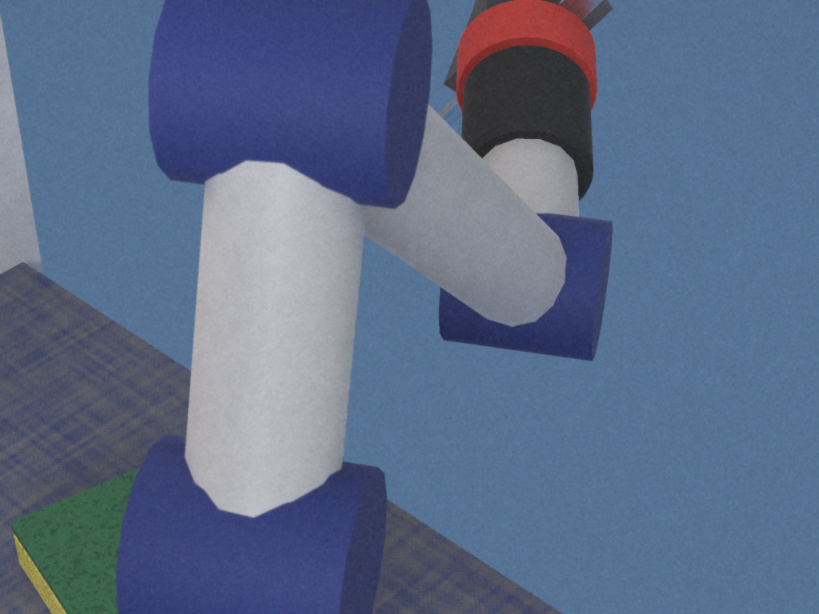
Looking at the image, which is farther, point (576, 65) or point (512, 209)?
point (576, 65)

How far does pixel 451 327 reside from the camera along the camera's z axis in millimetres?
752

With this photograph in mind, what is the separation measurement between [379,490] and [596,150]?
2.20 meters

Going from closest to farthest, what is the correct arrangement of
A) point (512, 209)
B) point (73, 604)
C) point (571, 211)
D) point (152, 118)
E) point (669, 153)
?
1. point (152, 118)
2. point (512, 209)
3. point (73, 604)
4. point (571, 211)
5. point (669, 153)

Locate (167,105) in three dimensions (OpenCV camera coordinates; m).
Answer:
(-0.068, -0.056, 0.474)

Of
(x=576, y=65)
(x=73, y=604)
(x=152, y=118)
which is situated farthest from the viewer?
(x=576, y=65)

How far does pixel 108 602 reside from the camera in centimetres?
71.5

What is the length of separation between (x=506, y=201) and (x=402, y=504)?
4.764 feet

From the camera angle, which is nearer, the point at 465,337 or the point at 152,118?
the point at 152,118

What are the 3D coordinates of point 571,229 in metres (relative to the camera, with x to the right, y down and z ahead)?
(0.071, -0.034, 0.743)

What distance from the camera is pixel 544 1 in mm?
850

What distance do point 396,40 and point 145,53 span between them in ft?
8.31

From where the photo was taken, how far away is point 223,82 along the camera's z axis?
1.536 feet

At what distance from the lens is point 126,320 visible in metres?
2.34

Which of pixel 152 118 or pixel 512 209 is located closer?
pixel 152 118

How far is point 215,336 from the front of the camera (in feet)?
1.62

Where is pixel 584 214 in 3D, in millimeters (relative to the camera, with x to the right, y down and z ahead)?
(263, -139, 2546)

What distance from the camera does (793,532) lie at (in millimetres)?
2023

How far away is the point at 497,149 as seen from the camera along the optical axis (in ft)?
2.61

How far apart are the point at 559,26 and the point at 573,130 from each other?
0.229ft

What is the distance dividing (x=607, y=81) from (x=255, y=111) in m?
2.44

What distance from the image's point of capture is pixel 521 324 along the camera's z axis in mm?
740

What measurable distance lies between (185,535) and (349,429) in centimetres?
167.0
